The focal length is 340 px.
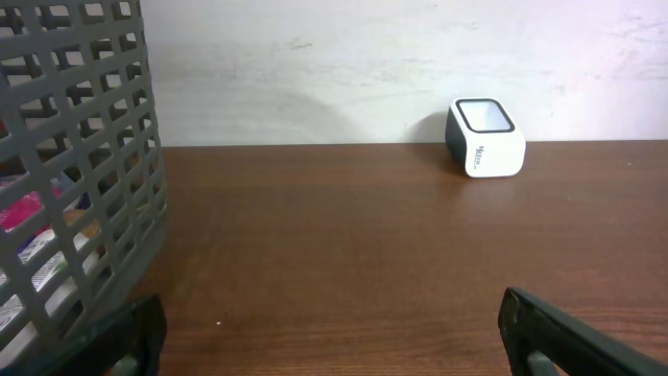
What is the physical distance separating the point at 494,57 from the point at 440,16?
117 millimetres

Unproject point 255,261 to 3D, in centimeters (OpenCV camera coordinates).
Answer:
(-8.4, 7.7, 35.6)

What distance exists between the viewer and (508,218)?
0.422 meters

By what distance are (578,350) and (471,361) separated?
22.4cm

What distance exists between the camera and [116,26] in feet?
0.767

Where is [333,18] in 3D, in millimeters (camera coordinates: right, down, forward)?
(-2, -267, 529)

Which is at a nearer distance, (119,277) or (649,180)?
(119,277)

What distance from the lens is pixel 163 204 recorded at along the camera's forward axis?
353 millimetres

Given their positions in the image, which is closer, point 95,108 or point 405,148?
point 95,108

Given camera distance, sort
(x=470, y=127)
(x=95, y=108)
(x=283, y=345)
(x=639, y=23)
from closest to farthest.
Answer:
(x=95, y=108), (x=283, y=345), (x=470, y=127), (x=639, y=23)

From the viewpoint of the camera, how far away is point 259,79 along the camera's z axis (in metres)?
0.575

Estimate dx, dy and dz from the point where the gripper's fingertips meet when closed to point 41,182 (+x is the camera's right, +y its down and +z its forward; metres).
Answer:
(-0.154, -0.037, 0.082)

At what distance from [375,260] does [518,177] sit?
0.298 m

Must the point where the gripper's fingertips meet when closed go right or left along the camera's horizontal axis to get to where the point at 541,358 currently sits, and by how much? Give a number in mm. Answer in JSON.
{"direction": "right", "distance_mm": 50}

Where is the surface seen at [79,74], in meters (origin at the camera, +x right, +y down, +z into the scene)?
(-0.152, -0.068, 0.200)

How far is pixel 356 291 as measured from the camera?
320mm

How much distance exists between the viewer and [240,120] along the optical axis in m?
0.611

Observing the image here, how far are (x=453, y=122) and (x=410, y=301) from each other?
1.087 ft

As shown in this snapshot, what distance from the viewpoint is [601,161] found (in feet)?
1.830

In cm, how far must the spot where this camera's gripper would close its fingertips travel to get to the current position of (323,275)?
25.0

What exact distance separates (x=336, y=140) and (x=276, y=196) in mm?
211

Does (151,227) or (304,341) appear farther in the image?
(151,227)

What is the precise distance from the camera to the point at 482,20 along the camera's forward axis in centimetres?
53.2

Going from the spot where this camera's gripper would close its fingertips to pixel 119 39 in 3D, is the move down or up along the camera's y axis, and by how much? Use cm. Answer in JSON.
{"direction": "up", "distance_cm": 14.1}

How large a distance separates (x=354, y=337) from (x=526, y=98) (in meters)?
0.535

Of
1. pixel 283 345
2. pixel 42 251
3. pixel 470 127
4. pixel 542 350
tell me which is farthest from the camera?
pixel 470 127

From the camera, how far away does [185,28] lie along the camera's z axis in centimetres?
53.4
